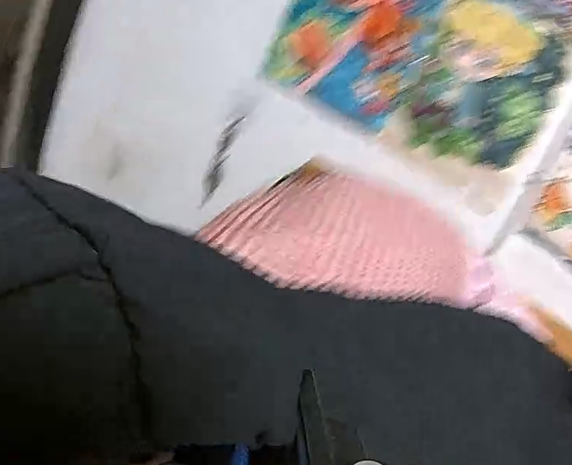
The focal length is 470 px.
Input: I want the one farther from the camera, the spot at column 93, row 166 or the spot at column 390, row 205.
Output: spot at column 93, row 166
Input: which is deeper the spot at column 382, row 277 or the spot at column 545, row 241
Output: spot at column 545, row 241
Input: I need to know which is nearer the camera, the spot at column 243, row 116 or the spot at column 311, row 271.
Output: spot at column 311, row 271
Input: how far away is the spot at column 545, row 241 from the spot at column 243, row 116
Give it in inches. Leave out the unit.
Output: 24.5
Input: Distance from camera to the spot at column 259, row 139: does it exceed 17 inches? Yes or no?
Output: yes
Input: From the spot at column 382, row 277, how far is the spot at column 311, row 271? Give it in inches. Leave out the unit.
Output: 2.7
